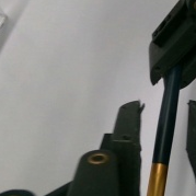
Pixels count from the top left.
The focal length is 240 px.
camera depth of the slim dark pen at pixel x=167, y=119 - 9.2 cm
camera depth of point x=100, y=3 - 28.2 cm
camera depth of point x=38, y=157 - 22.6 cm
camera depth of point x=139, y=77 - 23.7 cm
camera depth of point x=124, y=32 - 26.1 cm
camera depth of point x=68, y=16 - 28.2 cm
